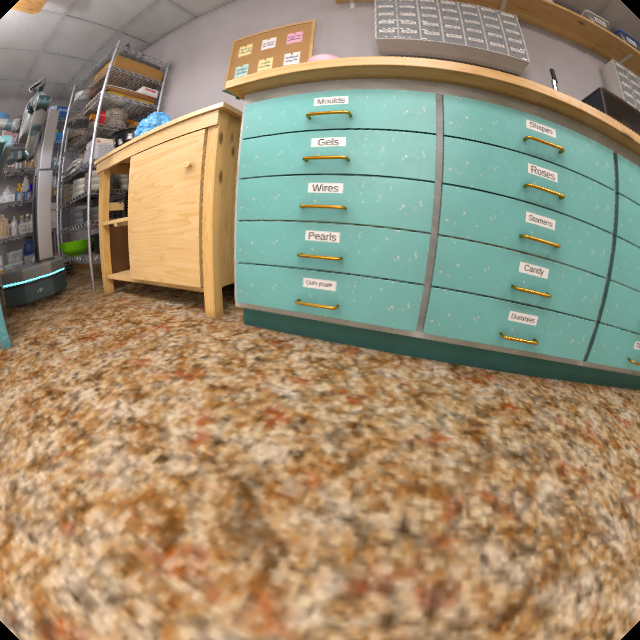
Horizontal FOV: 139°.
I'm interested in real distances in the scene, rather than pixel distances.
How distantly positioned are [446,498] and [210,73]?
2.369 meters

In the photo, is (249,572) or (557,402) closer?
(249,572)

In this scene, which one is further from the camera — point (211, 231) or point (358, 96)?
point (211, 231)

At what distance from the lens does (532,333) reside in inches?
23.24

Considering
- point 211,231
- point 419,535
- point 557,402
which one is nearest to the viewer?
point 419,535

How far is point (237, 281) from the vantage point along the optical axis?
0.846 metres

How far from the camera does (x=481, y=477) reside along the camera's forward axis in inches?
13.92

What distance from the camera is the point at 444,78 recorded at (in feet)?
1.446

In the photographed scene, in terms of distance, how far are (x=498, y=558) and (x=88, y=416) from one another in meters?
0.800

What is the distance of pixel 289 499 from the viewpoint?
1.088 feet

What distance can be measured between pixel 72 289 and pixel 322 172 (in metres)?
2.028

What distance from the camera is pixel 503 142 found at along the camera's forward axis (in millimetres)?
464

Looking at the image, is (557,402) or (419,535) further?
(557,402)

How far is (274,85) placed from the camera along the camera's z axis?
0.589 m

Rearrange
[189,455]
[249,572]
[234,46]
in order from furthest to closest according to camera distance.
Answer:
1. [234,46]
2. [189,455]
3. [249,572]

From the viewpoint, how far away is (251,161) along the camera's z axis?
699 millimetres

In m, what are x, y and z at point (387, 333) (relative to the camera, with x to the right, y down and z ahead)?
(0.211, 0.042, 0.807)

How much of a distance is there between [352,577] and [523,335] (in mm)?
722

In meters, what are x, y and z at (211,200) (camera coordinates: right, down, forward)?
(-0.401, -0.442, 0.854)

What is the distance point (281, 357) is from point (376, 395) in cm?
29.8

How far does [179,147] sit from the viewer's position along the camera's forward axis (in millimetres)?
812

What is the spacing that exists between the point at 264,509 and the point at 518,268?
777 mm

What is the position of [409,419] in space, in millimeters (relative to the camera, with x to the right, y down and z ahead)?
(193, 215, 521)
